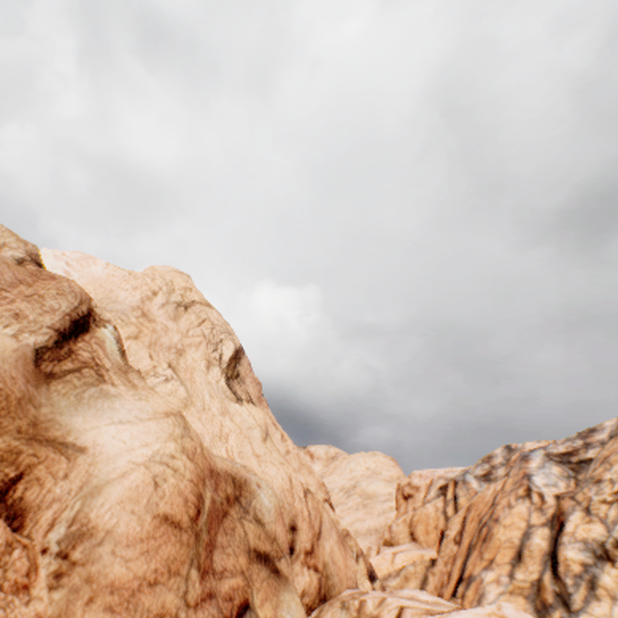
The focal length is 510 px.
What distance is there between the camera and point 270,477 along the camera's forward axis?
17.5m

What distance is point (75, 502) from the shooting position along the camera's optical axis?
9597 mm

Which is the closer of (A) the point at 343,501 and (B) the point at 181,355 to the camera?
(B) the point at 181,355

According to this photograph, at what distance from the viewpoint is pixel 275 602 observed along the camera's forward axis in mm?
12654

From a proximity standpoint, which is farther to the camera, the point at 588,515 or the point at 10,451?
the point at 588,515

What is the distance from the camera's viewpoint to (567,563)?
65.9 feet

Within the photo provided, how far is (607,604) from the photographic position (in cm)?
1883

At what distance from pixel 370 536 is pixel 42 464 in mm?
42265

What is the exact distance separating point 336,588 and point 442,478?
99.7 ft

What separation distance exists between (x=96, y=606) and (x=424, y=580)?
90.4 feet

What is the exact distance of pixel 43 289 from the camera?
12182mm

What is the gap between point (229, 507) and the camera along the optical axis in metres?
13.2

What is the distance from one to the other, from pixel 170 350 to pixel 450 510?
30053mm

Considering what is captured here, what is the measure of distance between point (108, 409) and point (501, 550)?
1944 centimetres

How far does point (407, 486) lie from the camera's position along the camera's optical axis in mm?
49558

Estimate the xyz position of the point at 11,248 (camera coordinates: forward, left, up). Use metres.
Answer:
(12.67, 7.83, 1.56)

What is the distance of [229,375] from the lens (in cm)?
2088

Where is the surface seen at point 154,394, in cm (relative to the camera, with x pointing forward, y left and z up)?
(1265, 404, -227)

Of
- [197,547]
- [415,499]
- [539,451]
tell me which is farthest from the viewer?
[415,499]

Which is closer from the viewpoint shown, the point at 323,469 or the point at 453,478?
the point at 453,478

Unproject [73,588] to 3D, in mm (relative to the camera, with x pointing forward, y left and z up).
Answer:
(8746, 4498, -5371)

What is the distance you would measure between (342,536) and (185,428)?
34.9 feet

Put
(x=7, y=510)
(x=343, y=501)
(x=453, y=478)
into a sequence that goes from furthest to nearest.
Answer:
1. (x=343, y=501)
2. (x=453, y=478)
3. (x=7, y=510)
